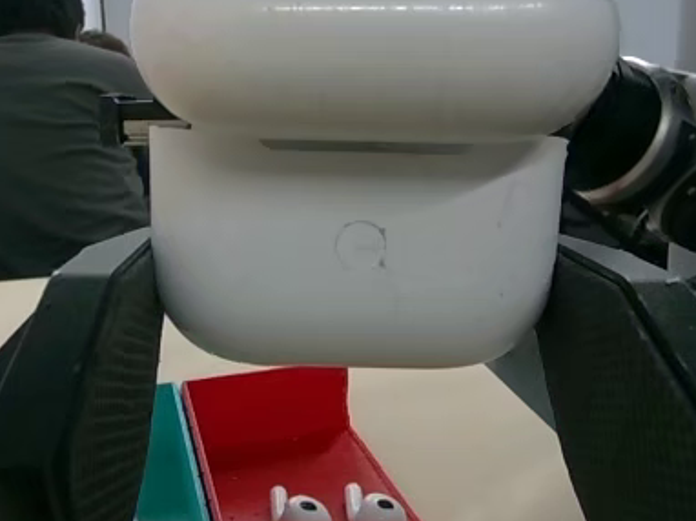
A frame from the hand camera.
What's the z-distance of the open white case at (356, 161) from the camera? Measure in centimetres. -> 8.3 cm
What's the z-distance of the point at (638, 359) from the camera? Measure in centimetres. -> 7.2 cm
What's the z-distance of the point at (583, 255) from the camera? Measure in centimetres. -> 9.0 cm
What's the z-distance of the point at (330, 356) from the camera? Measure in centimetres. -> 9.0 cm
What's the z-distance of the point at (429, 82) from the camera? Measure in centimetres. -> 7.0 cm
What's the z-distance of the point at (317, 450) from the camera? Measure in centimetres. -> 35.1 cm
